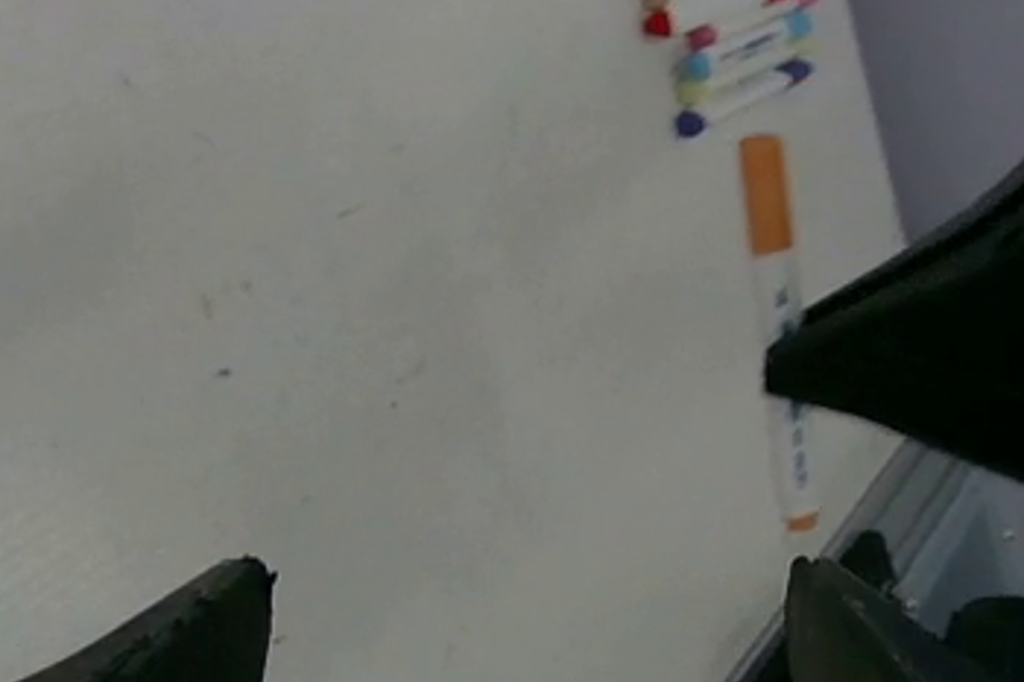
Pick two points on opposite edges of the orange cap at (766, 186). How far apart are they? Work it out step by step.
Real size ≈ 6.1 cm
Endpoints: (761, 135), (773, 254)
Apparent size = sqrt((773 - 761)^2 + (254 - 135)^2) = 120 px
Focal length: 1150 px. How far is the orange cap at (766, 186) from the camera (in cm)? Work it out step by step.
Distance = focal length * real size / apparent size = 1150 * 6.1 / 120 = 58.5 cm
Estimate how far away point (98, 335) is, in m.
0.31
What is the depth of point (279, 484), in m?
0.35
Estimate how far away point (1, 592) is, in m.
0.28
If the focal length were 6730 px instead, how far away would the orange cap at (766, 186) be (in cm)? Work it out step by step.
Distance = focal length * real size / apparent size = 6730 * 6.1 / 120 = 342.1 cm
